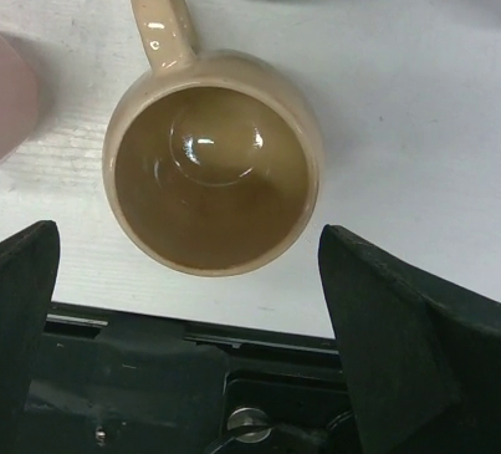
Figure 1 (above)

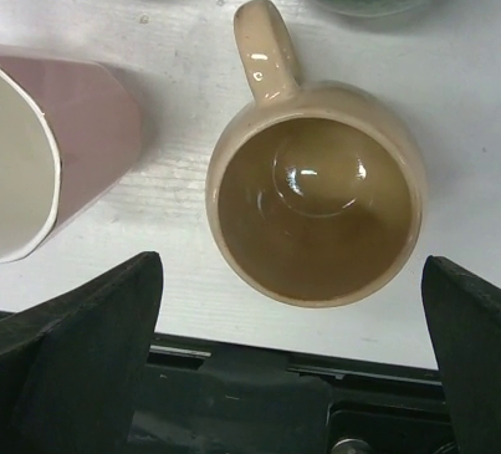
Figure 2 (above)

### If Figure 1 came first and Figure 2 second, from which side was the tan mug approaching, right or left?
Left.

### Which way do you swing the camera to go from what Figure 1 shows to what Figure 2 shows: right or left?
Left.

